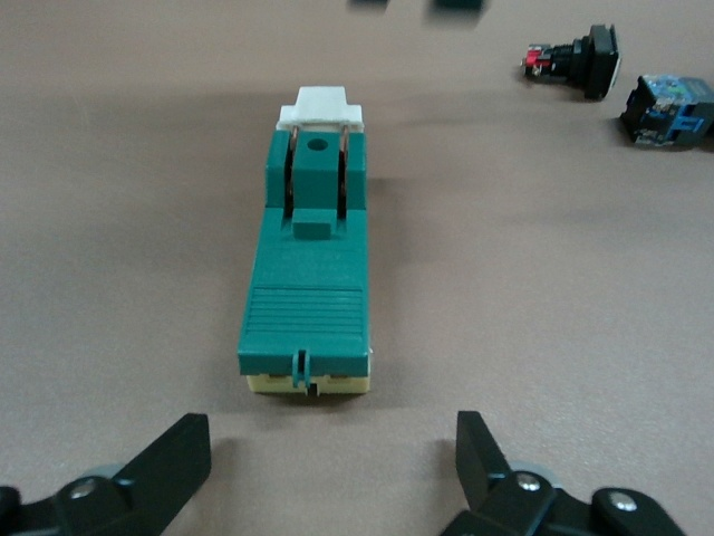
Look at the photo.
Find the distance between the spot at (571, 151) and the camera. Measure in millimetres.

270 millimetres

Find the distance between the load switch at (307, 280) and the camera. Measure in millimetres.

158 millimetres

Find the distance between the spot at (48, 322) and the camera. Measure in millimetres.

177 millimetres

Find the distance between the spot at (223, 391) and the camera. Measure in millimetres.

161 millimetres

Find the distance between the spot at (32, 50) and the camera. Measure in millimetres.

328 millimetres

